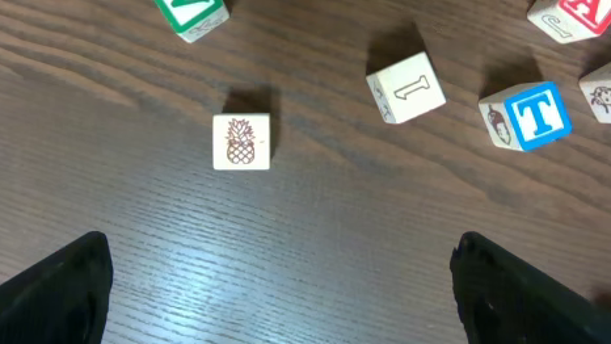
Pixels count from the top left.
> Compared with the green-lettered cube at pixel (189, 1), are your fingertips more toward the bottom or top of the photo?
Bottom.
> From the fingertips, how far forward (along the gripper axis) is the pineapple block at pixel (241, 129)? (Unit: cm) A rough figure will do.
13 cm.
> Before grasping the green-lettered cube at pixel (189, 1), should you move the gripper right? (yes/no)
No.
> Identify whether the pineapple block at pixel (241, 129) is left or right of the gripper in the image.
Left.
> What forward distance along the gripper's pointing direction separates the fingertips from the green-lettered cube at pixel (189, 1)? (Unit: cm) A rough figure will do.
16 cm.
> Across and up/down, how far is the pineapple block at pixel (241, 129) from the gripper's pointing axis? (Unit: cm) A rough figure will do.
Left 2 cm, then down 4 cm.
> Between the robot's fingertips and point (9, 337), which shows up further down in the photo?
Point (9, 337).
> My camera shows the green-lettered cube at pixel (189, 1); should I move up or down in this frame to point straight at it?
Up.
